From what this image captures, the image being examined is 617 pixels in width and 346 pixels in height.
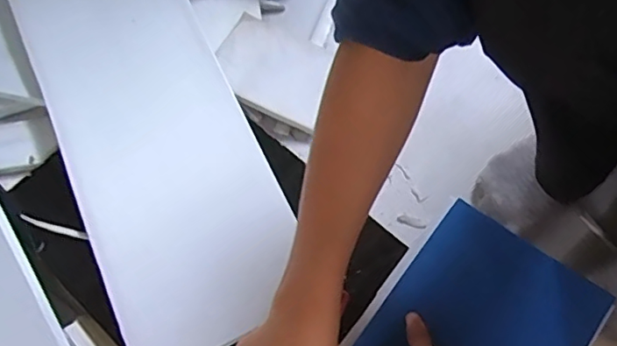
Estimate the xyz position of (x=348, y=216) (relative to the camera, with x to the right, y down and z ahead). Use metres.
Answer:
(0.026, 0.028, 0.351)

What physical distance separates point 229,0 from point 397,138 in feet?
1.203

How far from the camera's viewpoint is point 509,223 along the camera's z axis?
52.8cm

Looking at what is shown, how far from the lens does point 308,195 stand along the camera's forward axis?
35.0cm

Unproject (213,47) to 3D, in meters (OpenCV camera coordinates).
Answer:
(-0.105, -0.143, 0.638)

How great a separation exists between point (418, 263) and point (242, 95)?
0.869ft

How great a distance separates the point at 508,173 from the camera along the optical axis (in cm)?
53.3

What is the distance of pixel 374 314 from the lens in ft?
1.505

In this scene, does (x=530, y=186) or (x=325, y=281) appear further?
(x=530, y=186)

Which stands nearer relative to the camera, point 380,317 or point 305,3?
point 380,317

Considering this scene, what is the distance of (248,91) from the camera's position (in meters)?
0.598

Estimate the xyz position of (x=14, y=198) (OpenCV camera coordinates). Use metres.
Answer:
(-0.278, 0.023, 0.568)

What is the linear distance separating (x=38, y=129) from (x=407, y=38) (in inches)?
16.57

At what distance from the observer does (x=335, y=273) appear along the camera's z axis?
348mm

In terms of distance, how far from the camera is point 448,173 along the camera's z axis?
1.886 ft

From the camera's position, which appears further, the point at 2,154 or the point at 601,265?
the point at 2,154

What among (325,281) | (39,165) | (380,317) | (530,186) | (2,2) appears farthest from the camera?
(2,2)

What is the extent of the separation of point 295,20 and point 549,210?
359 millimetres

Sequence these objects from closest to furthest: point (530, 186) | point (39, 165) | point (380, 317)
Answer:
point (380, 317)
point (530, 186)
point (39, 165)

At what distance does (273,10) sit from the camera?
670mm

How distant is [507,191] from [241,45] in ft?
1.061

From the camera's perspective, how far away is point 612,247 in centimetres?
50.0

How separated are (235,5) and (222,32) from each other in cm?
3.7
